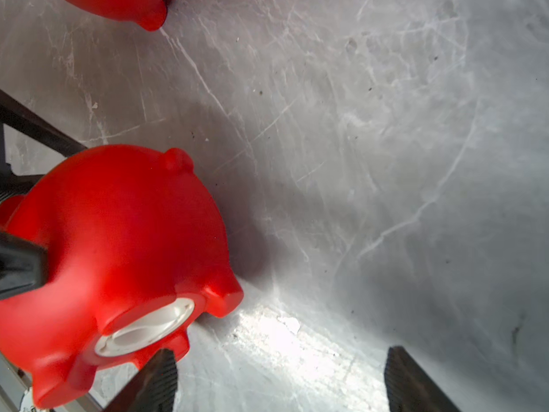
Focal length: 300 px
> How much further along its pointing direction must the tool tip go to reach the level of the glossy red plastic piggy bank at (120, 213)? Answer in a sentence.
The axial distance from the jaws to the glossy red plastic piggy bank at (120, 213) is 0.044 meters.
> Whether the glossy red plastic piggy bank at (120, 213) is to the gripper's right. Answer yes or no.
No
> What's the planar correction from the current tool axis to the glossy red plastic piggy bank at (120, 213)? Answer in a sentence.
The gripper should go 0.067 meters to the left and 0.027 meters up.
